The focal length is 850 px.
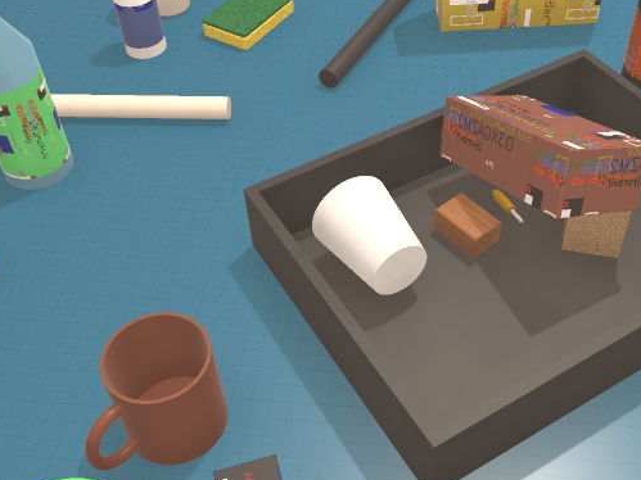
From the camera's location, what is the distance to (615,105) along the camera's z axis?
2.801 feet

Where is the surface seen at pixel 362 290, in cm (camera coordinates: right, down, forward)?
(3.9, 4.6, 76.5)

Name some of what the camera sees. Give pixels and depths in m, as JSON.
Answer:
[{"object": "mug", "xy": [158, 372], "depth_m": 0.703}, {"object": "cup", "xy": [370, 234], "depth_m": 0.719}, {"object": "block", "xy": [466, 225], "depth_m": 0.775}]

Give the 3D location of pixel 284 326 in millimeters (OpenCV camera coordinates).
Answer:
(-31, 76, 748)

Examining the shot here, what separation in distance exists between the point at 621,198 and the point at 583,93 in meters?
0.234

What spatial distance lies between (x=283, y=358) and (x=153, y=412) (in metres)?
0.146

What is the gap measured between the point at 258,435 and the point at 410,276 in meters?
0.188

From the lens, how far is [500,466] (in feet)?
2.115

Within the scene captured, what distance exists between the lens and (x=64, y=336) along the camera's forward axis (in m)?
0.755

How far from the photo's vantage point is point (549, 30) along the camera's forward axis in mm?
1032

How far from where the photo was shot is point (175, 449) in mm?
649

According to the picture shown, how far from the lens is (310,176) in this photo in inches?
30.62

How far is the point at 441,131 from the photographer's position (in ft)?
2.724

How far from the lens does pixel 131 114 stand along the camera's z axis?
3.092ft
